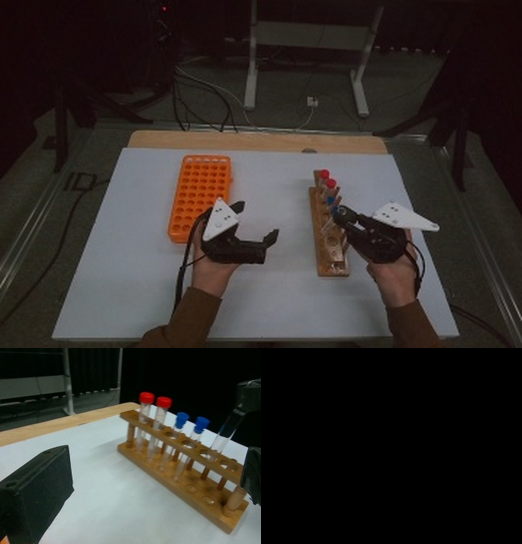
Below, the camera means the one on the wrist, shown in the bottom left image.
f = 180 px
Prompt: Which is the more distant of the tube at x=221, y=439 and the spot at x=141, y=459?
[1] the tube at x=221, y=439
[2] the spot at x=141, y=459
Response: [2]

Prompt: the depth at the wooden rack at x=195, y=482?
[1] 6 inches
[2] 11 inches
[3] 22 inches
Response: [2]

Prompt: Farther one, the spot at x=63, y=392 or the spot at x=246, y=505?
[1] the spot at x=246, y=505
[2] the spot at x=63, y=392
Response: [2]

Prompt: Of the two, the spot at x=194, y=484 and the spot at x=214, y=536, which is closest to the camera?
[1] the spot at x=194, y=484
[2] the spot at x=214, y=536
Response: [2]

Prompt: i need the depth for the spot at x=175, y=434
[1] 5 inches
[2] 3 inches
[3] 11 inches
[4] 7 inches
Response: [3]

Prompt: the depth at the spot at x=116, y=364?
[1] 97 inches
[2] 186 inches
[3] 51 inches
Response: [1]

